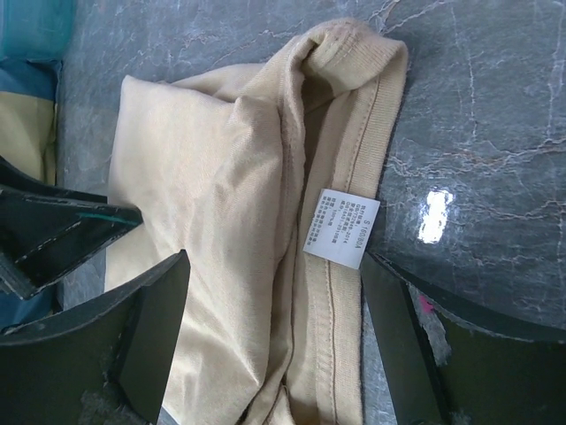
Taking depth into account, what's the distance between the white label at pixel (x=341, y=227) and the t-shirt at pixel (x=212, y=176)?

0.070m.

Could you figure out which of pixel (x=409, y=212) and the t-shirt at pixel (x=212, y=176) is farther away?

The t-shirt at pixel (x=212, y=176).

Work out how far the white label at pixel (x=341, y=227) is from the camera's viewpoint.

0.151m.

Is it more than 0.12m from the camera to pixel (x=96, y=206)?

Yes.

